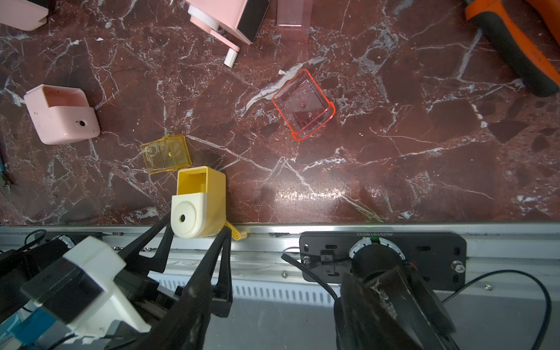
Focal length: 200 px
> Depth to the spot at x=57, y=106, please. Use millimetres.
293 millimetres
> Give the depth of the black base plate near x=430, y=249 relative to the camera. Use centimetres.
25.0 centimetres
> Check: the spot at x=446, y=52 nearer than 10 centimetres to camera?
no
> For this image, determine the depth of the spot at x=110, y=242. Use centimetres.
40.4 centimetres
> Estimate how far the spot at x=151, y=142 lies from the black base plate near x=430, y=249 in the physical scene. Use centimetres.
42.9 centimetres
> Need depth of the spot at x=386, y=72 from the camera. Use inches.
8.9 inches
